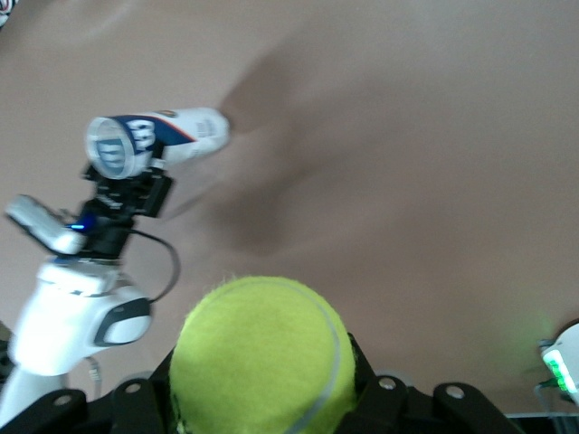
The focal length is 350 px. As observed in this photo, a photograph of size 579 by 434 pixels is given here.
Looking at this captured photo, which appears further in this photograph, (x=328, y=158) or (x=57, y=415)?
(x=328, y=158)

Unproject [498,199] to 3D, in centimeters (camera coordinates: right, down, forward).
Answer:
(32.7, -3.0, 54.8)

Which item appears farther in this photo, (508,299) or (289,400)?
(508,299)

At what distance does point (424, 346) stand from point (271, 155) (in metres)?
0.501

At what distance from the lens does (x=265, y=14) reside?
521 millimetres

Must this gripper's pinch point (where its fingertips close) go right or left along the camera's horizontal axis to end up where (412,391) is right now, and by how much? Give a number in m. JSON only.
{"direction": "right", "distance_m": 0.050}

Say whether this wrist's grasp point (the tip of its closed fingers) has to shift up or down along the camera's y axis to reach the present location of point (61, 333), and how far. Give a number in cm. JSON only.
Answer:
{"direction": "down", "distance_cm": 6.1}

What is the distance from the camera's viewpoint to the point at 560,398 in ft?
2.236

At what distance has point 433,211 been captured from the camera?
589mm

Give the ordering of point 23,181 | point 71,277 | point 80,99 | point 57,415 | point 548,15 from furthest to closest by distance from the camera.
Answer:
1. point 23,181
2. point 80,99
3. point 548,15
4. point 71,277
5. point 57,415

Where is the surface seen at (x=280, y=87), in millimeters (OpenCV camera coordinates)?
(-18, -213, 567)

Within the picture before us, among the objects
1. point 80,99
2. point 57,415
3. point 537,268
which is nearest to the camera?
point 57,415

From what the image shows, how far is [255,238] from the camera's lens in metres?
0.726

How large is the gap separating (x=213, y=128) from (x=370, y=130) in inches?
9.69

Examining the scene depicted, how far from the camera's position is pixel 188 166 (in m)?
0.693

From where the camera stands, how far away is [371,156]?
0.578 metres

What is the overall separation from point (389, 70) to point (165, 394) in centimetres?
51.4

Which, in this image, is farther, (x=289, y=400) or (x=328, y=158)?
(x=328, y=158)

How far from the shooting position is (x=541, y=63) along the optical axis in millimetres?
453

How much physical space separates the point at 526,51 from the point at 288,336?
52.2 cm

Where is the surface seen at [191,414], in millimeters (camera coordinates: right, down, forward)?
(-31, 60, 106)

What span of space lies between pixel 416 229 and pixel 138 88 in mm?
566

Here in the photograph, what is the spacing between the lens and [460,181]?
1.815 ft

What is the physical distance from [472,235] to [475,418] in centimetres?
55.9

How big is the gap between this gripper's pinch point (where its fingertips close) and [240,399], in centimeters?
6.0

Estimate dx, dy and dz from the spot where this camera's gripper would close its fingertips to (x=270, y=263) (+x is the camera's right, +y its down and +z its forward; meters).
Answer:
(-0.034, 0.036, 0.581)

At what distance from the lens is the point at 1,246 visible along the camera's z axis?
90.8 centimetres
